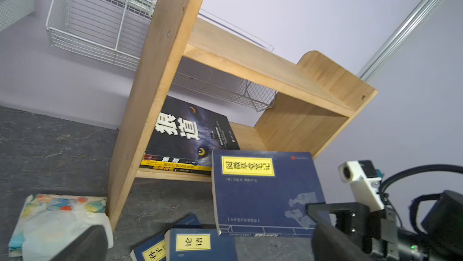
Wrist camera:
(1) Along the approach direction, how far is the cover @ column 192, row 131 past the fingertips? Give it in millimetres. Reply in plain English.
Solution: The fingertips would draw even with the cover @ column 192, row 131 after a forward move of 305 millimetres.
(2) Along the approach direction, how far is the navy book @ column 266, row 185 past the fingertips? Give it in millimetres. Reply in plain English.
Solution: The fingertips would draw even with the navy book @ column 266, row 185 after a forward move of 202 millimetres.
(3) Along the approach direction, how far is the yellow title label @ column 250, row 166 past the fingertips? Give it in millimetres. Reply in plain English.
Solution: The fingertips would draw even with the yellow title label @ column 250, row 166 after a forward move of 230 millimetres.
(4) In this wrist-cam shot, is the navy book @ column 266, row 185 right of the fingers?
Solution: Yes.
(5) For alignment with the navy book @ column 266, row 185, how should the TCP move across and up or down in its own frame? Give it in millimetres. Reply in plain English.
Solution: The in-plane displacement from the gripper axis to the navy book @ column 266, row 185 amounts to 106 millimetres right and 160 millimetres down.
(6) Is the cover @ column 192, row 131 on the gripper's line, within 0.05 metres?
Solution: No.
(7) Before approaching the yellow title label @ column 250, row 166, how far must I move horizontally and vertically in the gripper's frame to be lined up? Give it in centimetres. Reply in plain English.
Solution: To center the yellow title label @ column 250, row 166 on the tool axis, the gripper moves 8.2 centimetres right and 14.5 centimetres down.
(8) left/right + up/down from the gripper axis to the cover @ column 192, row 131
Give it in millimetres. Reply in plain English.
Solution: To center the cover @ column 192, row 131 on the tool axis, the gripper moves 21 millimetres left and 121 millimetres down.
